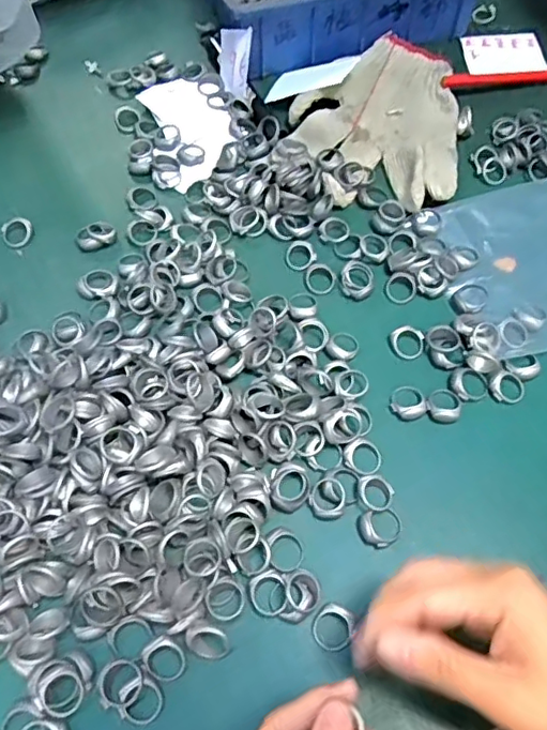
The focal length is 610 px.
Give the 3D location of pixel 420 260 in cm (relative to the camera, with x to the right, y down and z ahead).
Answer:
(10.7, -7.6, 44.1)

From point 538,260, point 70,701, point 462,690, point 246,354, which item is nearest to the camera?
point 462,690

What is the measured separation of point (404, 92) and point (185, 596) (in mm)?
451

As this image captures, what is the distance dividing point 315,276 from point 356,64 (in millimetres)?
228

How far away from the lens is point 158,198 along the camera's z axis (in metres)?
0.487

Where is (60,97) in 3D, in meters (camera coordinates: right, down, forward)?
(-0.191, -0.240, 0.549)

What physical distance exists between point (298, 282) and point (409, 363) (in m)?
0.100

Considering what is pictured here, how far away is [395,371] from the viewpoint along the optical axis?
1.340ft

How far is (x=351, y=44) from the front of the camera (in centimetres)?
55.9

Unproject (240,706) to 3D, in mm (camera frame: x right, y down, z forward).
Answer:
(-17, 177, 315)

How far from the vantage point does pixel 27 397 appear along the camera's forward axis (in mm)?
371

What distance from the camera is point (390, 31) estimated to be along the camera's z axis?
0.557 metres

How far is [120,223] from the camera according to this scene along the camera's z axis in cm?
47.6

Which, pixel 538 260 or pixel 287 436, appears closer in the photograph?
pixel 287 436

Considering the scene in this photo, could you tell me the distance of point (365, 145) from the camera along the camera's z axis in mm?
505

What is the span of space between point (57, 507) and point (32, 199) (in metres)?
0.261

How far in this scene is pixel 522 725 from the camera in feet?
0.787

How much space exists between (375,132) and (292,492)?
31.8 cm

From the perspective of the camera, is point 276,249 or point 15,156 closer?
point 276,249

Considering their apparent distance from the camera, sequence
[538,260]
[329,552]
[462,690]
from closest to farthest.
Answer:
[462,690] → [329,552] → [538,260]

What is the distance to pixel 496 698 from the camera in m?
0.243

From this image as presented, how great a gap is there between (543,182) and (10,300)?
42.5 cm

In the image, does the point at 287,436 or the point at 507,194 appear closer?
the point at 287,436
